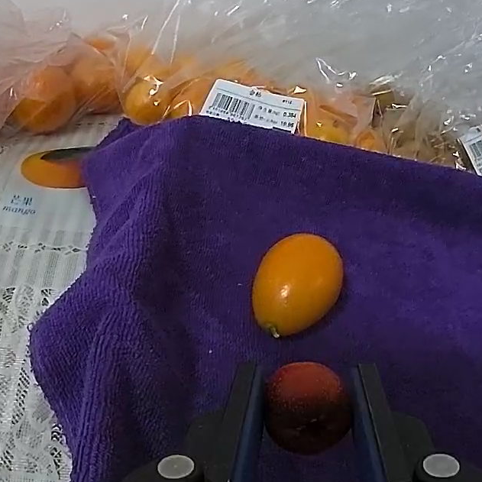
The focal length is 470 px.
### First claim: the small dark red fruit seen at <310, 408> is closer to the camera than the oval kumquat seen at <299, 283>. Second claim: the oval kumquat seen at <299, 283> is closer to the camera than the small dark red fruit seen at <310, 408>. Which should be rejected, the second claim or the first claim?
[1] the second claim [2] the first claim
1

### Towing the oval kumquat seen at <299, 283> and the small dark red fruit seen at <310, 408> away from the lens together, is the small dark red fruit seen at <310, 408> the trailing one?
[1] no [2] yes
2

